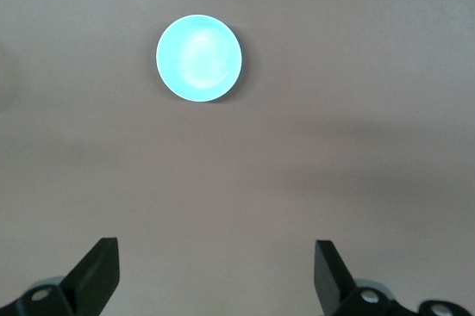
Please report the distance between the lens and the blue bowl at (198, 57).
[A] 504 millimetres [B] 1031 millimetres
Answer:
A
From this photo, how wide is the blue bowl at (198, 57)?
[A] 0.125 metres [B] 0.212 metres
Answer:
A
